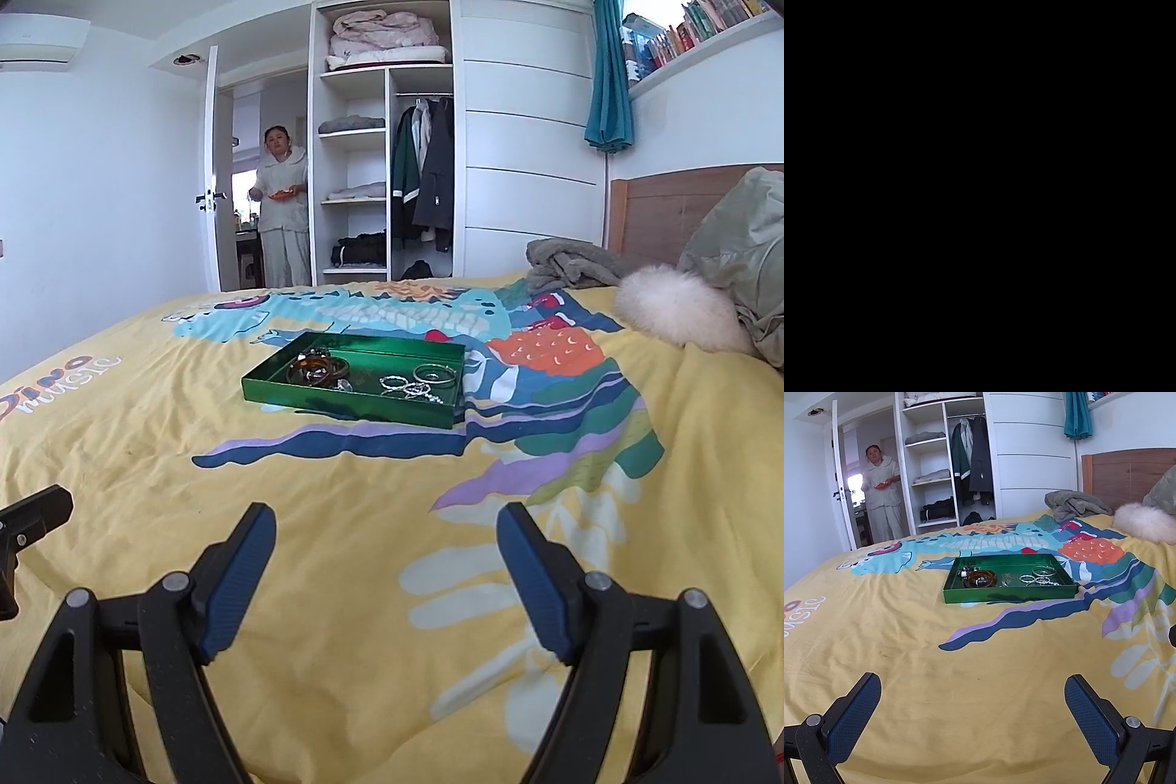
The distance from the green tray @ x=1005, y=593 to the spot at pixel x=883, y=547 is nine hundred thirty-two millimetres.
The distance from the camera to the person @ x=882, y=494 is two thousand two hundred five millimetres.
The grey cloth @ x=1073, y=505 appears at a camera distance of nine hundred forty-seven millimetres.
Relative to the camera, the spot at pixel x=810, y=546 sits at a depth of one thousand seven hundred twenty-two millimetres.
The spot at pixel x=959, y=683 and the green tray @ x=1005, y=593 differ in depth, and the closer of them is the spot at pixel x=959, y=683.
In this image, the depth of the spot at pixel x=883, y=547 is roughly one thousand one hundred forty millimetres.
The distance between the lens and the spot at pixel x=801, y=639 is three hundred ninety millimetres.
